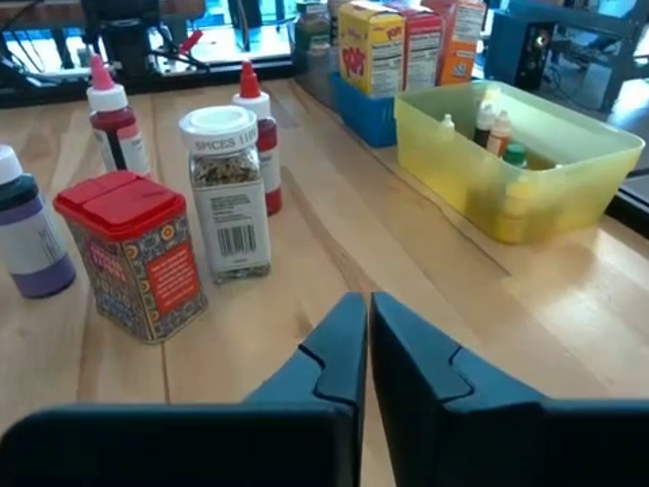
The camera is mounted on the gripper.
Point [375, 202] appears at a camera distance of 0.386 m.
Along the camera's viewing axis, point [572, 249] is 0.327 m out.
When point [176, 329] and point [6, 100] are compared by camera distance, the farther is point [6, 100].
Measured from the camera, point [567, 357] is 0.245 m away.
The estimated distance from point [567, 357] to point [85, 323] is 0.287 m.
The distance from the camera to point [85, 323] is 0.274 m.
